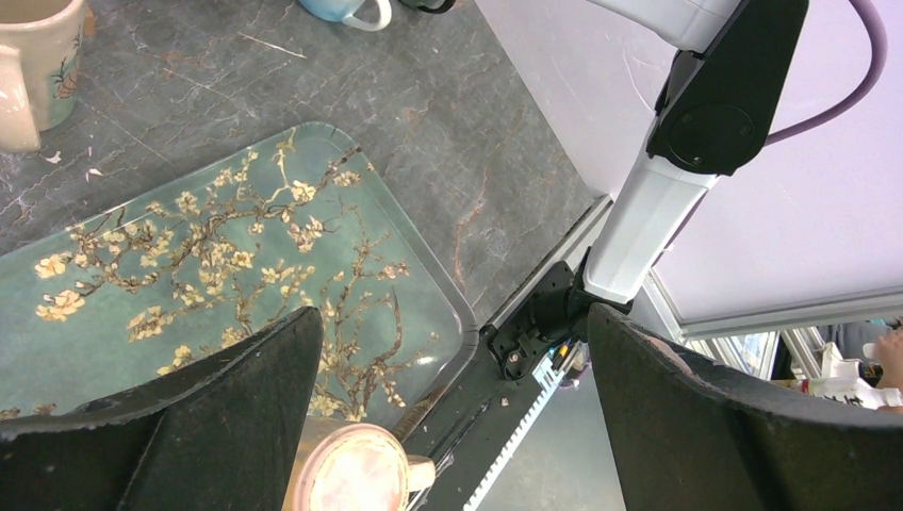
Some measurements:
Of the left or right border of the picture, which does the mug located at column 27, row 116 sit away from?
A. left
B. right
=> B.
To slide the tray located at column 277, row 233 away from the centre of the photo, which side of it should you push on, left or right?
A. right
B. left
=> A.
